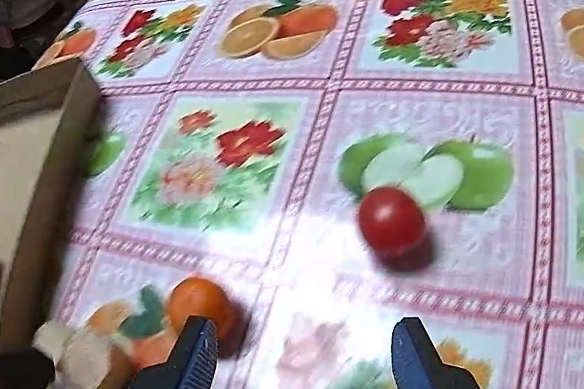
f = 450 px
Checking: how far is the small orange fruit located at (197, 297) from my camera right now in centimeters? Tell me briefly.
It's roughly 18.9 centimetres from the lens.
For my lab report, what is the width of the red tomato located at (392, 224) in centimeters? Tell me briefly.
Best guess: 2.7 centimetres.
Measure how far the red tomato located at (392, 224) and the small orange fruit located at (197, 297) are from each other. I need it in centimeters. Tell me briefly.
It's about 8.8 centimetres.
